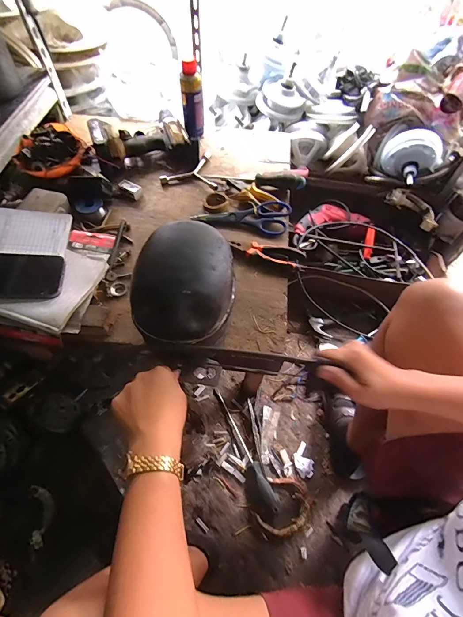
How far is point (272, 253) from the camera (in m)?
0.623
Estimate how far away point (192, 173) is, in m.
0.742
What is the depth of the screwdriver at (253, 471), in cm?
74.5
